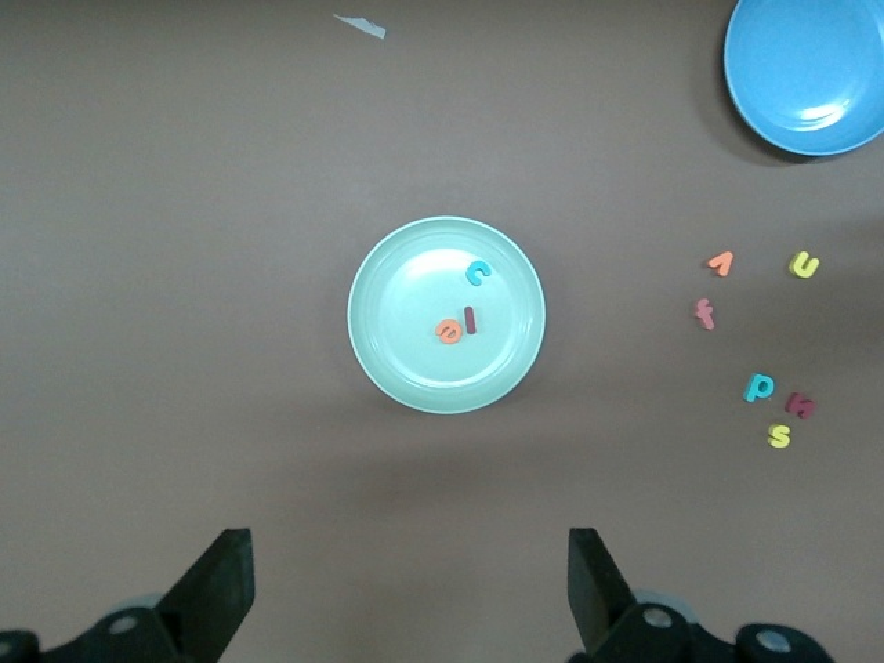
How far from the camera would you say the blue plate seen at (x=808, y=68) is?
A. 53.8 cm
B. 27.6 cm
A.
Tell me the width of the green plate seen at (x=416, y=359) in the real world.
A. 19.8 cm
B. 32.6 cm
A.
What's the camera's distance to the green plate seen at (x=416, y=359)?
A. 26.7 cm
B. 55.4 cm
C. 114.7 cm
B.
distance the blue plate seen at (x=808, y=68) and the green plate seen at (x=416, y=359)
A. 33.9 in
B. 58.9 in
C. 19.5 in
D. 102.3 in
C.
